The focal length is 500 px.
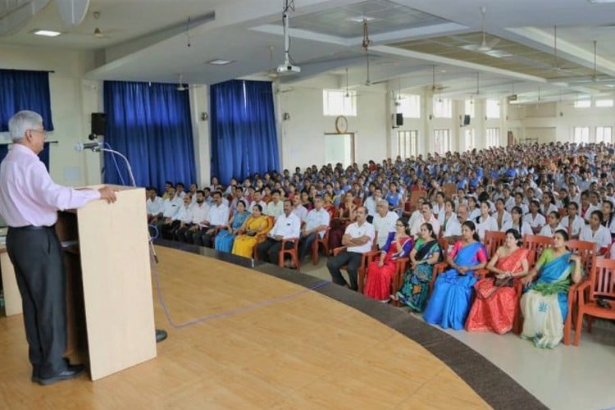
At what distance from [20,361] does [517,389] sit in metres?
2.39

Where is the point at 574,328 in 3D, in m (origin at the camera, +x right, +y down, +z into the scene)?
(2.11, 0.97, 3.93)

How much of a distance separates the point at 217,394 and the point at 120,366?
1.62 feet

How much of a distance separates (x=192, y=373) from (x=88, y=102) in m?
7.62

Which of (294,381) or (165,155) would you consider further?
(165,155)

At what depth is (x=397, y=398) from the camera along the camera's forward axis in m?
2.12

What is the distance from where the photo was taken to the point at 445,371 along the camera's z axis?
2.34 meters

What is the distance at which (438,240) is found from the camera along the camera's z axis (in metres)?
4.81

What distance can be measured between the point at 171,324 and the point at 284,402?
1.11m

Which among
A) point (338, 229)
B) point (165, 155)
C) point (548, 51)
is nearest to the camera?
point (338, 229)

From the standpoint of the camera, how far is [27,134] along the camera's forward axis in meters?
2.09

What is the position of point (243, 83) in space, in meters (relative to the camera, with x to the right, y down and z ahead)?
(-1.46, -2.80, 11.45)

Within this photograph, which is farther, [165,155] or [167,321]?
[165,155]

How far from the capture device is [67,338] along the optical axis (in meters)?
2.35

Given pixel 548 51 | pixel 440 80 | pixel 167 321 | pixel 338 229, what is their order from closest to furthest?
pixel 167 321, pixel 338 229, pixel 548 51, pixel 440 80

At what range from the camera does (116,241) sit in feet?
7.23

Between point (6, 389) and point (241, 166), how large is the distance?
942 centimetres

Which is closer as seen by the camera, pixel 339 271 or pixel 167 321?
pixel 167 321

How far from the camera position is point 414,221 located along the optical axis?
5855mm

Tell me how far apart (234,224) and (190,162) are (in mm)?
4250

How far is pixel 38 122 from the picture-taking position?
2.12 meters

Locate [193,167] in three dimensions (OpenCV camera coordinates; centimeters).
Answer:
(-242, -79, 1052)

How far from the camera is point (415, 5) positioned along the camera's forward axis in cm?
479
